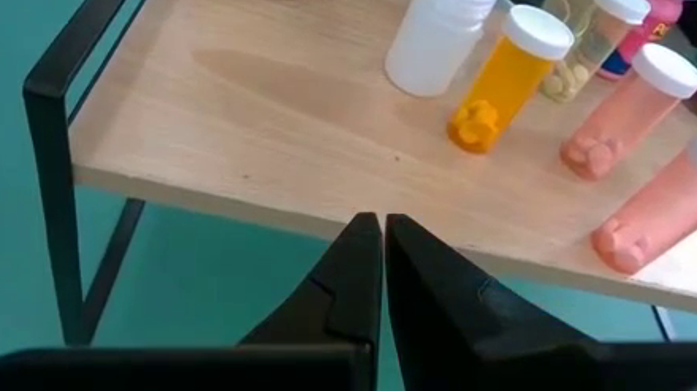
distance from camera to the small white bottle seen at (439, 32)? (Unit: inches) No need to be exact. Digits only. 9
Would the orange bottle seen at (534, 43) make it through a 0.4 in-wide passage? No.
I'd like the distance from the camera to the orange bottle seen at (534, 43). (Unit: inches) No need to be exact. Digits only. 7
